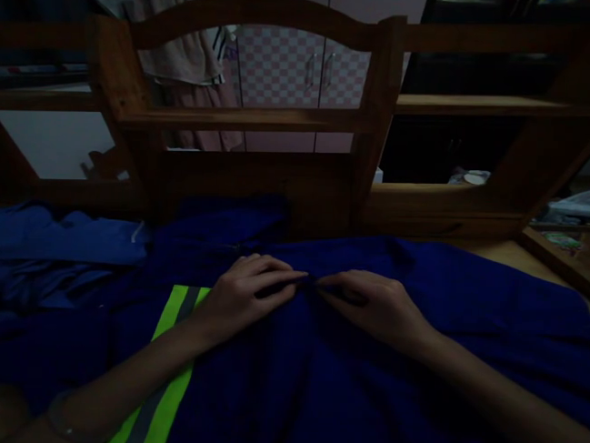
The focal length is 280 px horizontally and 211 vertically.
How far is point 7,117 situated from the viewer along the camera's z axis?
27.50 inches

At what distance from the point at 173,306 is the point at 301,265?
165 mm

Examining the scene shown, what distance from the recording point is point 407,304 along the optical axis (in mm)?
280

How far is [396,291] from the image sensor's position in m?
0.28

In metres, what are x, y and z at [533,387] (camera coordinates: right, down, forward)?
(0.211, 0.195, 0.273)

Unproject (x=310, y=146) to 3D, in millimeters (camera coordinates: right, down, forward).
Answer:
(95, -597, 1673)

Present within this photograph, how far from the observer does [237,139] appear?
4.838 ft

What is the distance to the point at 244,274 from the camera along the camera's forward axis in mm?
293

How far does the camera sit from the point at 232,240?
0.39m

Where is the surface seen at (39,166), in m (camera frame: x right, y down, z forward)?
(-0.788, -0.224, 0.821)

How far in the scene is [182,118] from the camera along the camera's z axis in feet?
1.23

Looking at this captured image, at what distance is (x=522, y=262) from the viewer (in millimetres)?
486

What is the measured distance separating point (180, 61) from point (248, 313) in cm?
125.0

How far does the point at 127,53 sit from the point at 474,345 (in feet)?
2.08

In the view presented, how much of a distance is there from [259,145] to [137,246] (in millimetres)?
1439

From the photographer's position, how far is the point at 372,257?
40.6cm
